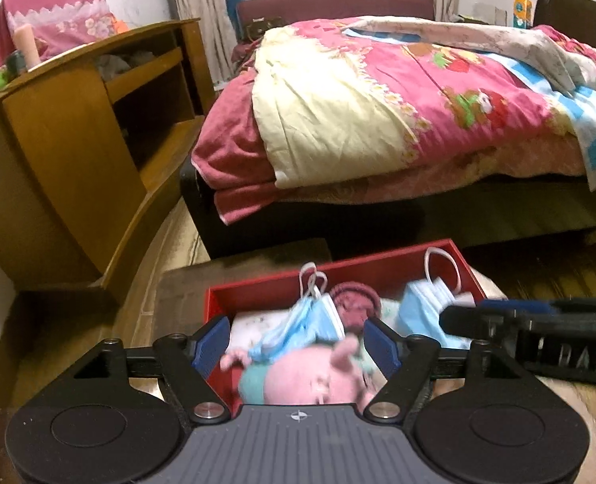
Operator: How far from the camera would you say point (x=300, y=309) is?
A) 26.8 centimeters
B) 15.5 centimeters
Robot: A)
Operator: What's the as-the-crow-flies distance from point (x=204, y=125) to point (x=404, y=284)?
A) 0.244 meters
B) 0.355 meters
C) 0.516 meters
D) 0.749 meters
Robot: B)
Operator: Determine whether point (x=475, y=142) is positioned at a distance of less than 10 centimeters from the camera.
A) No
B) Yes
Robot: A)
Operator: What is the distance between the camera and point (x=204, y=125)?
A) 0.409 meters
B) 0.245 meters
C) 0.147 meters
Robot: A)
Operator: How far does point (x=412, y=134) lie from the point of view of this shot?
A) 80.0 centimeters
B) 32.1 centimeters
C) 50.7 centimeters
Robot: B)
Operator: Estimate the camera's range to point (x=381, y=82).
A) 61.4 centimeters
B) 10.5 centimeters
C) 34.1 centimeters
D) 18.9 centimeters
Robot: C)
